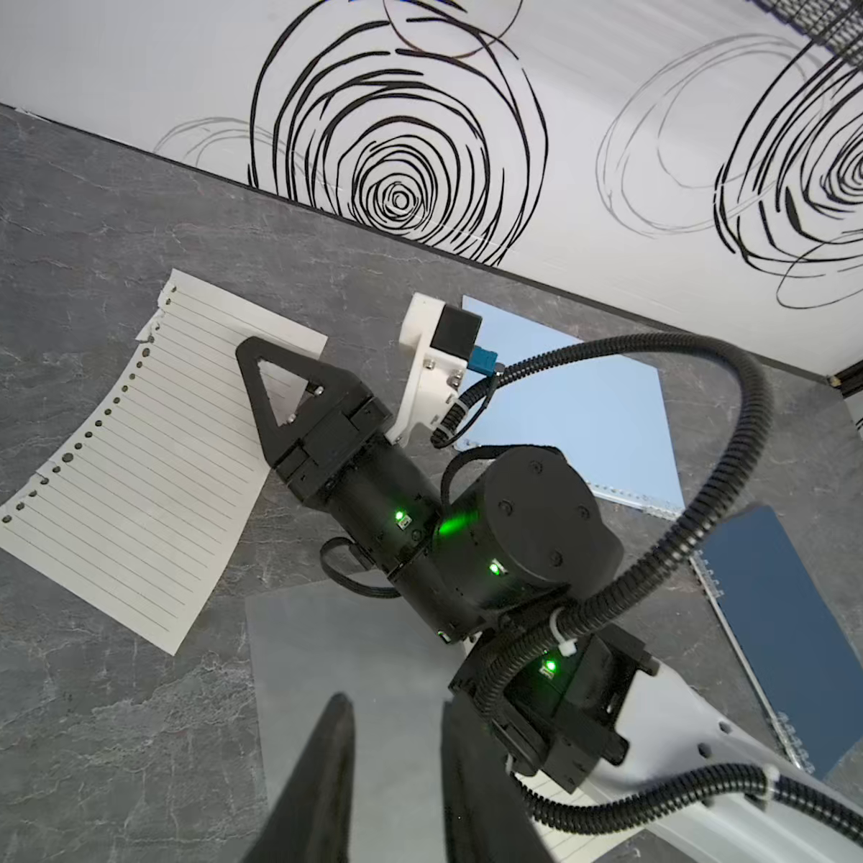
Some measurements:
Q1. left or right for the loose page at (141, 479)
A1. I'm going with left.

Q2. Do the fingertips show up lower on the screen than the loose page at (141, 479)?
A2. Yes.

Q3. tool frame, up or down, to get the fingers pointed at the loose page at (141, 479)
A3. It's down in the gripper's frame.

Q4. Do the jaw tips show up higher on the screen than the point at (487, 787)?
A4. Yes.

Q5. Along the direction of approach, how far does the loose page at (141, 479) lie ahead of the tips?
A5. 22.7 cm along the approach axis.

